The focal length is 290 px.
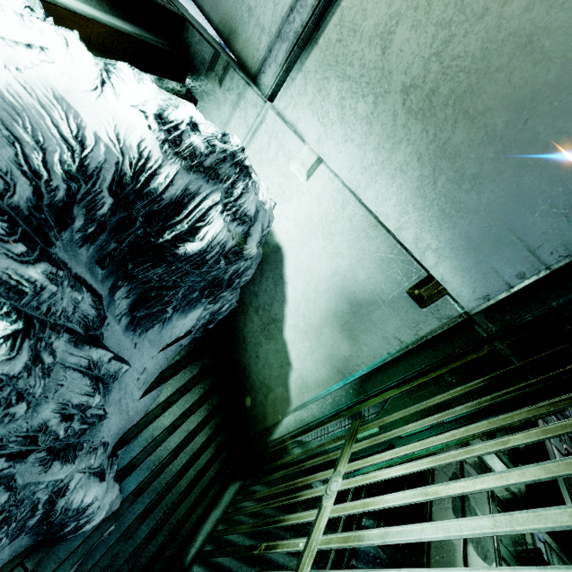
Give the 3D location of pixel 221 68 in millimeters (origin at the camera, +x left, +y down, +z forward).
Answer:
(389, -1308, 1730)

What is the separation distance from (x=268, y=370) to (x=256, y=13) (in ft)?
7.93

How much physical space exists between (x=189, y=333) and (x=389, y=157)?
1.67 meters

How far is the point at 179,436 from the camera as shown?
7.07 ft

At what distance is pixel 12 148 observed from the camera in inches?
21.9

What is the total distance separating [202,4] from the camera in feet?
6.64

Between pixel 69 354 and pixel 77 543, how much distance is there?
4.79ft

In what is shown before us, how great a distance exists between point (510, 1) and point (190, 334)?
234 centimetres

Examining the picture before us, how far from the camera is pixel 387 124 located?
4.68ft

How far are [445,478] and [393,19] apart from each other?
5.92 metres

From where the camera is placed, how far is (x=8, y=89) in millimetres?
536

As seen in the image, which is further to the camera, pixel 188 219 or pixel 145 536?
pixel 145 536

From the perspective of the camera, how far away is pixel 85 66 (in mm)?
688

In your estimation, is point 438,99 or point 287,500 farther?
point 287,500

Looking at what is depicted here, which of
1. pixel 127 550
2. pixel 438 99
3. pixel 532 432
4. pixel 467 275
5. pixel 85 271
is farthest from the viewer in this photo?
pixel 127 550

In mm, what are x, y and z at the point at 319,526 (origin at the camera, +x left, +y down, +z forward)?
(-174, 1258, 1501)

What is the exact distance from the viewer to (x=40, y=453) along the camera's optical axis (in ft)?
2.93

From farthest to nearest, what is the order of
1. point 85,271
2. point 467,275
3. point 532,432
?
point 467,275
point 532,432
point 85,271

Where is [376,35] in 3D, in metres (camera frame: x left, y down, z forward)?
(-0.42, -1.16, 1.33)

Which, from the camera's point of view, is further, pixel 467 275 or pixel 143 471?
pixel 143 471

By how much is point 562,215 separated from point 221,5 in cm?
232

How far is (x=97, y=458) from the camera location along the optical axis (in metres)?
1.41

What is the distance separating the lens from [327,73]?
1.47m
